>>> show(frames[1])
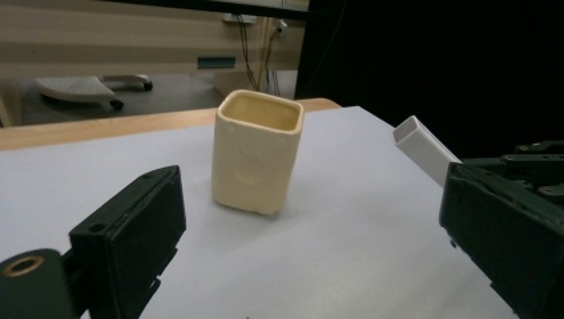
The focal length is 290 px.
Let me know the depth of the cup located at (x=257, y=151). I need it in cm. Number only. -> 27.0
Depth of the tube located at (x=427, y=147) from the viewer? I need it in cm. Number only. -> 18.9
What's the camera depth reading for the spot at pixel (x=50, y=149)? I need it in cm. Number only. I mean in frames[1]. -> 35.0
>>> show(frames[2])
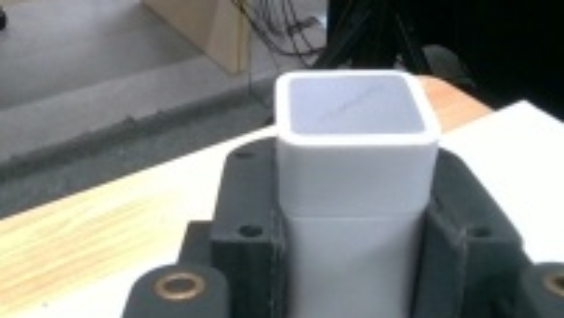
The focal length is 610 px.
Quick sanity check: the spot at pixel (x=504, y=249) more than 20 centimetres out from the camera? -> no
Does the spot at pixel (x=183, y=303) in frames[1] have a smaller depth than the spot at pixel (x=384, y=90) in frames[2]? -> no
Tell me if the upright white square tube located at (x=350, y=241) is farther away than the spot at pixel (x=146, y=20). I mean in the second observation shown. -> no
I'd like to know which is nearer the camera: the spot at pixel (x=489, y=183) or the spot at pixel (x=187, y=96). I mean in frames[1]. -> spot at pixel (x=489, y=183)
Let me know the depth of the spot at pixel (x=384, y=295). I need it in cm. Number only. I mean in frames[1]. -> 26.4
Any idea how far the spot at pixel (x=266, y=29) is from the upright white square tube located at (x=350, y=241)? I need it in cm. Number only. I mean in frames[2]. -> 172.4
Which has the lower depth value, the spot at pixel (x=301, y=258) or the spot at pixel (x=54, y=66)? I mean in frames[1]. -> spot at pixel (x=301, y=258)
